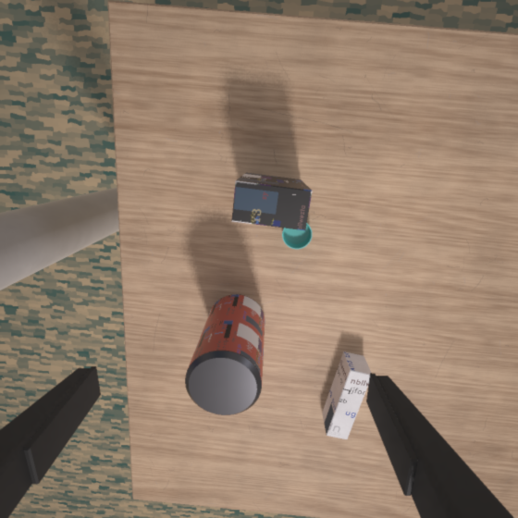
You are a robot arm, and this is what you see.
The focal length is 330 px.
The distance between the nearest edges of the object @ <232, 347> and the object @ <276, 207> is 106 millimetres.
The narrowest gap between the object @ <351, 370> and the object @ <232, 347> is 103 millimetres.
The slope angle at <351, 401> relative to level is 0 deg.
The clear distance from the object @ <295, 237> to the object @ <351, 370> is 146 millimetres.
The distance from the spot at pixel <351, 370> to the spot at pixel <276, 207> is 223 millimetres.
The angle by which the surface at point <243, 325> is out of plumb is 0 deg.
